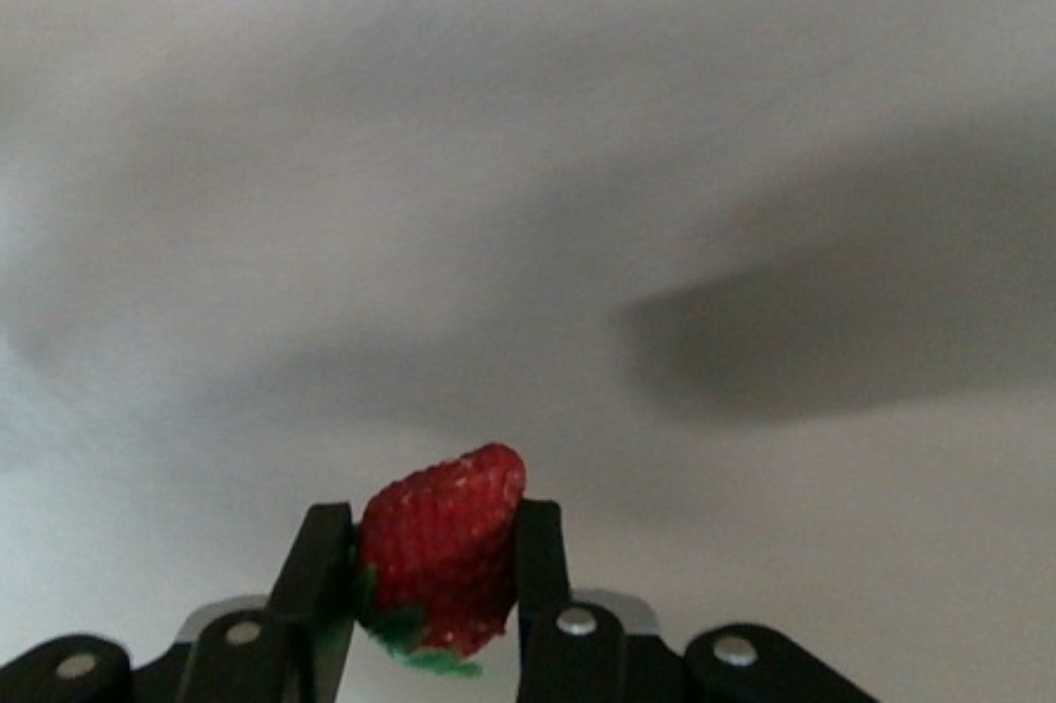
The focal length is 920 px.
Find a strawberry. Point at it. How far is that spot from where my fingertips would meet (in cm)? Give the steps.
Where the fingertips would meet: pixel (433, 553), depth ~ 16.4 cm
Strawberry: pixel (437, 529), depth ~ 14.5 cm
Ahead = object depth - fingertip depth = 14.5 - 16.4 = -1.9 cm
Right of the fingertips ~ 0.2 cm
Down from the fingertips ~ -1.1 cm
Total distance = sqrt(ahead**2 + right**2 + down**2) = sqrt((-1.9)**2 + 0.2**2 + (-1.1)**2) = 2.2 cm
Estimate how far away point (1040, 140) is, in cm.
14.9
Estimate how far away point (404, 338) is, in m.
0.225
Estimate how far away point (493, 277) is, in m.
0.206
